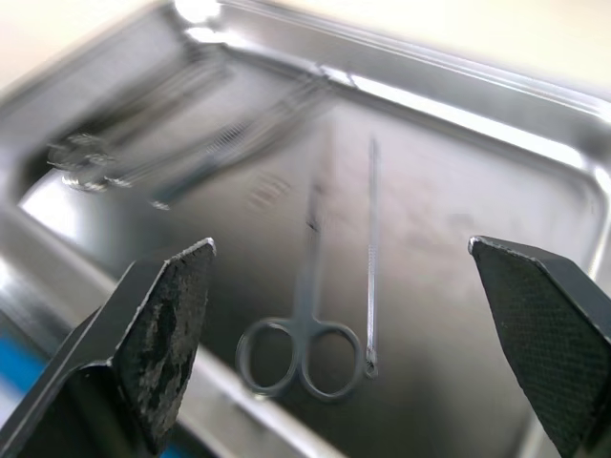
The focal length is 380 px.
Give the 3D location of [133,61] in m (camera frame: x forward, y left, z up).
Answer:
(0.239, 0.110, 0.105)

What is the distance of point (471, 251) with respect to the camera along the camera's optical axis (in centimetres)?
10.2

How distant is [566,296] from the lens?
0.208 ft

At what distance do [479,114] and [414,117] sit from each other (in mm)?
31

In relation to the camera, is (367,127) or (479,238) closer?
(479,238)

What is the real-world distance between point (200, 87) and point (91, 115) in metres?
0.064

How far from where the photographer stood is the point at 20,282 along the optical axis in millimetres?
156

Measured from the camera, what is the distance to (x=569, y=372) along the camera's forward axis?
0.208ft

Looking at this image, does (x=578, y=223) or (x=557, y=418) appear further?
(x=578, y=223)

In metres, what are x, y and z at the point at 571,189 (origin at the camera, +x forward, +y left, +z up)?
(0.160, -0.115, 0.016)

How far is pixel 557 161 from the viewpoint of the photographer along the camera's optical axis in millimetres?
166

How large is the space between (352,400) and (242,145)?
0.139 meters

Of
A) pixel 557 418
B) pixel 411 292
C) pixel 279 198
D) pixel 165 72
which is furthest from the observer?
pixel 165 72

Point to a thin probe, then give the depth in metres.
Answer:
(371, 259), 0.155 metres

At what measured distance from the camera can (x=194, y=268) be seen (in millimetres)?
86

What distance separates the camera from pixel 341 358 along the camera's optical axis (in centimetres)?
13.3

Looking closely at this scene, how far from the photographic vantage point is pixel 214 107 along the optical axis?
22.2cm

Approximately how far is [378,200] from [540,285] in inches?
4.12
